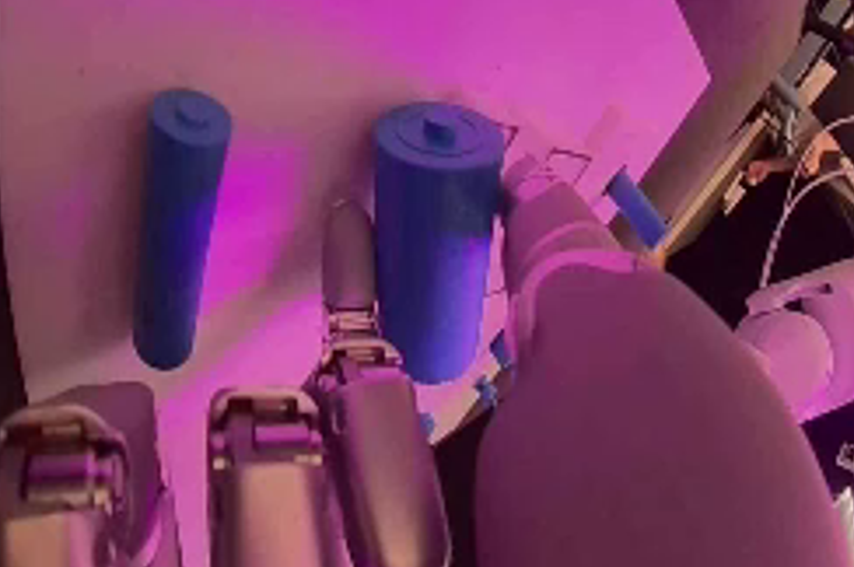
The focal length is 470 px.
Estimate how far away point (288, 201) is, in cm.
11.3
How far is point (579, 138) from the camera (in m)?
0.210
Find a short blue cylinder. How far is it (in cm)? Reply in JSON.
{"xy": [183, 131], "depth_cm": 6.5}
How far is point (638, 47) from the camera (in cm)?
19.0
